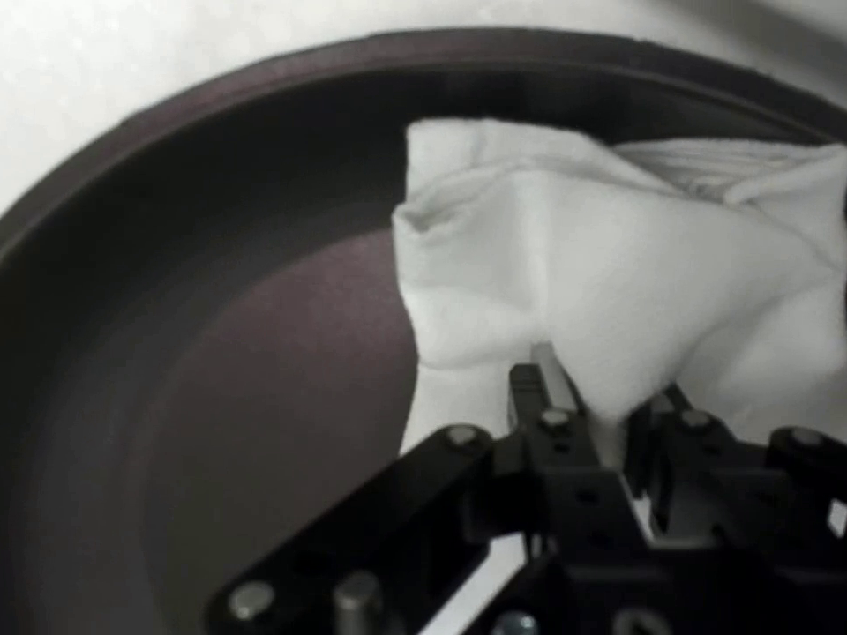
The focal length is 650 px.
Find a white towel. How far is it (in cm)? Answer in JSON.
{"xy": [649, 254], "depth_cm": 14.5}
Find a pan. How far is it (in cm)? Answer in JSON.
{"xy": [159, 369], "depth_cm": 19.6}
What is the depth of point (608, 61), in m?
0.141
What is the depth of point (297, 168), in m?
0.164
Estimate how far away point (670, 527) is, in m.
0.124
